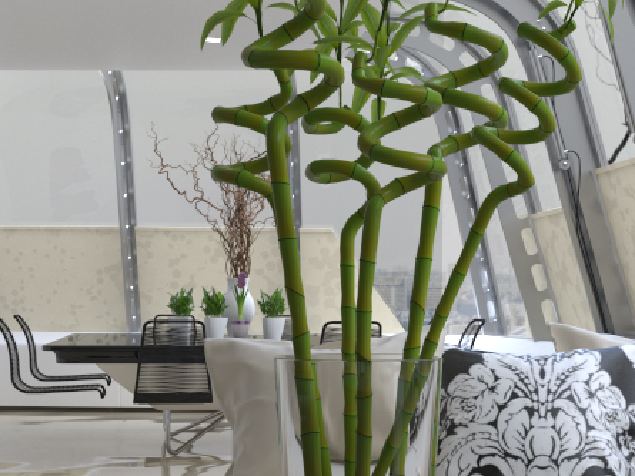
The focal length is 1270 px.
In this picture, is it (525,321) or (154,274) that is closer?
(525,321)

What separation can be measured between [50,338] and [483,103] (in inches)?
428

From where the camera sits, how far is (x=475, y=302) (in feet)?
38.2

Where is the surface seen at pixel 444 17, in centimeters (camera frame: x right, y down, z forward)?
(97, -168, 971)

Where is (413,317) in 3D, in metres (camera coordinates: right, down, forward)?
(0.12, 0.10, 1.55)

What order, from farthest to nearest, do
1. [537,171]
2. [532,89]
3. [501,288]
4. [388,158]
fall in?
[501,288] > [537,171] > [532,89] > [388,158]

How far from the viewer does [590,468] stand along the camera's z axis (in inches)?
111

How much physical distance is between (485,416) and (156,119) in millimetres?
9233

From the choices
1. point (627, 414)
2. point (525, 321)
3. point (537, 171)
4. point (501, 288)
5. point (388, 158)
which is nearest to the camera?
point (388, 158)

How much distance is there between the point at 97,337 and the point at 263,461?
6632 millimetres

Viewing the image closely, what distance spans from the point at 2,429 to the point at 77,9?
360cm

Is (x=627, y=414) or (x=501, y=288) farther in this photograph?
(x=501, y=288)

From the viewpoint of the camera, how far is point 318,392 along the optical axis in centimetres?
143

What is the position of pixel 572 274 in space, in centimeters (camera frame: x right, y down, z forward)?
(190, 27, 932)

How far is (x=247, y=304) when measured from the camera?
9.09 m

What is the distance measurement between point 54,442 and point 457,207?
13.9ft

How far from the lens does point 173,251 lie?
12.0 m

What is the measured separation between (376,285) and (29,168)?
339cm

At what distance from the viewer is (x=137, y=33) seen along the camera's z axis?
9.12 metres

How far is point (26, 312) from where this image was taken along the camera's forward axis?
12.4m

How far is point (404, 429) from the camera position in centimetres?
143

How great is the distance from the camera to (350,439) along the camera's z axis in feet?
4.65

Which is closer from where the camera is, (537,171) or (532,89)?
(532,89)
